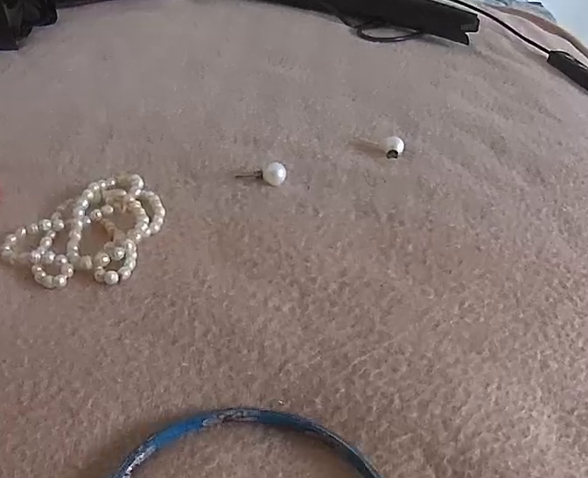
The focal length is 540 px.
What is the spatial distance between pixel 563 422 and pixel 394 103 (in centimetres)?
18.0

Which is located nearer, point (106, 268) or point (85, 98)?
point (106, 268)

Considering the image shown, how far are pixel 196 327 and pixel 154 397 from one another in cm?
2.5

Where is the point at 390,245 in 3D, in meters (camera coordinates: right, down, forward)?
(0.032, 0.002, 0.180)

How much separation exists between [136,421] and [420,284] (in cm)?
9.6

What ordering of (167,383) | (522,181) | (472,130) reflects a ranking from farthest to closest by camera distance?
(472,130), (522,181), (167,383)

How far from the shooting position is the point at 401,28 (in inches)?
14.93

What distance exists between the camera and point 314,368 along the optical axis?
0.455ft

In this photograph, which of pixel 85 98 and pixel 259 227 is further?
pixel 85 98

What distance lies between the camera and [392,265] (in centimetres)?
17.4

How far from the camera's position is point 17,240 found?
16.6 cm

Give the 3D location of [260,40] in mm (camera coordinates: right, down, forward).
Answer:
(-18, -128, 330)

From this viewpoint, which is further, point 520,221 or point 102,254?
point 520,221

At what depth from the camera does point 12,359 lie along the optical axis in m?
0.13

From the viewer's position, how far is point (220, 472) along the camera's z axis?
114 millimetres

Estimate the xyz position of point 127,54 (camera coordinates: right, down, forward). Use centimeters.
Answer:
(-9.6, -11.7, 30.6)

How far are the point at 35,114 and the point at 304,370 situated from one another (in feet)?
0.64

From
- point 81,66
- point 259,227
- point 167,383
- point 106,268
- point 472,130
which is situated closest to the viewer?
point 167,383

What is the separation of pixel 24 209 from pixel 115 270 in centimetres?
5.4

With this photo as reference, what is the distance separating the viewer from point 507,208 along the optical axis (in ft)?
0.67

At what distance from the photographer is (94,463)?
0.369ft

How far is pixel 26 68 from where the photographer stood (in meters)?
0.29

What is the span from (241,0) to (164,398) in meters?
0.36
